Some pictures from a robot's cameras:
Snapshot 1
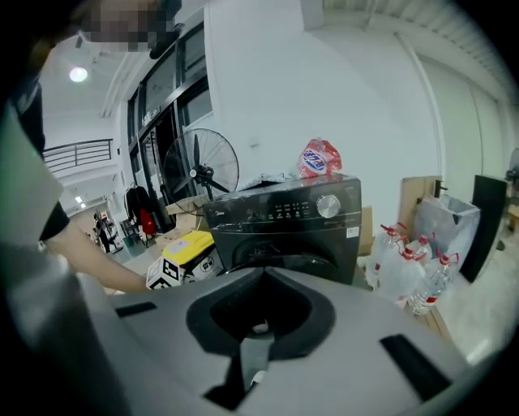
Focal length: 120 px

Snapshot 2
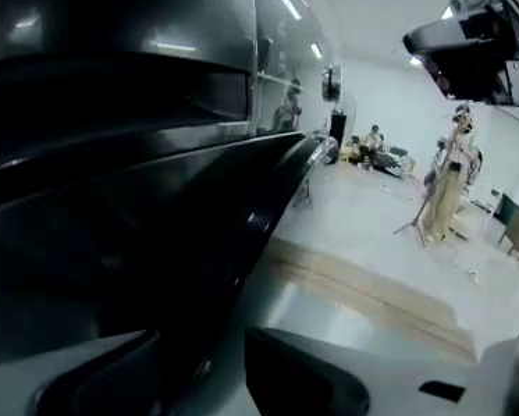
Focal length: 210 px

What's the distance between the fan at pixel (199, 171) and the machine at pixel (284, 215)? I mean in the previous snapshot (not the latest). 955 millimetres
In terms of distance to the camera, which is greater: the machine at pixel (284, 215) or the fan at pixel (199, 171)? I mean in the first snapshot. The fan
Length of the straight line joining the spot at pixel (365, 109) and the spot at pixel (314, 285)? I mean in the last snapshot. 5081 millimetres
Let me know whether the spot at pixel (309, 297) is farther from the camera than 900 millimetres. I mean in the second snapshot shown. Yes
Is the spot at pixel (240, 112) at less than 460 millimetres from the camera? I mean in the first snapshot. No
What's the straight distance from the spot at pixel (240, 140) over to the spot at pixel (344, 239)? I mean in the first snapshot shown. 1206 millimetres
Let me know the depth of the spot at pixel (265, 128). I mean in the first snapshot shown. 1019 millimetres
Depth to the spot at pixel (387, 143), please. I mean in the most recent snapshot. 4889 millimetres
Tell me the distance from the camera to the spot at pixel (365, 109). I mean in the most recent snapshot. 4840 millimetres
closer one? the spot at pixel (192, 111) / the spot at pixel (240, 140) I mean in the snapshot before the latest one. The spot at pixel (240, 140)
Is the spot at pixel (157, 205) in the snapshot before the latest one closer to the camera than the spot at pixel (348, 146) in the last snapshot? Yes
